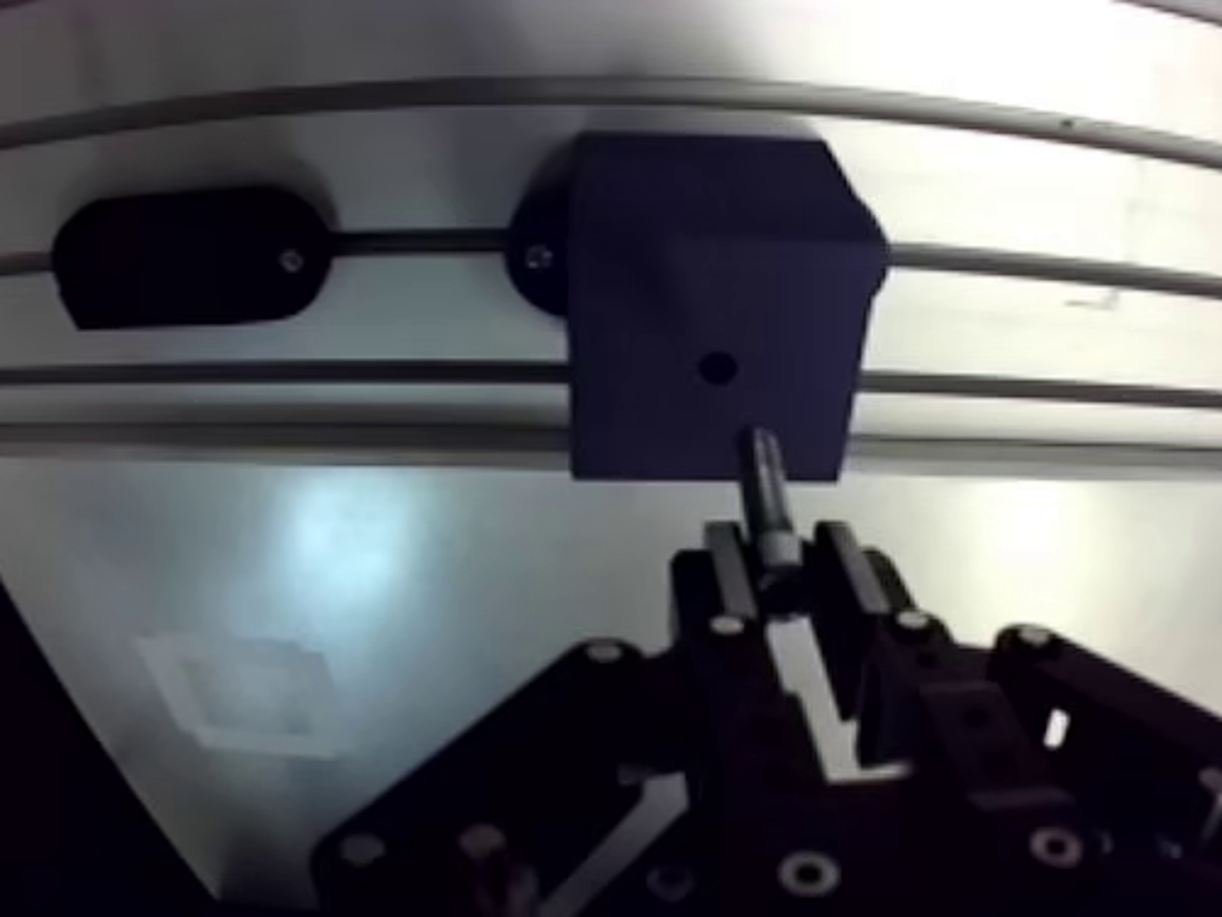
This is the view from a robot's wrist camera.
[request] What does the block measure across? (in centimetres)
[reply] 7.4 cm.
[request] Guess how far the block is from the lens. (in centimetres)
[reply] 21.2 cm.
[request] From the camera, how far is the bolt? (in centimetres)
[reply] 18.7 cm.
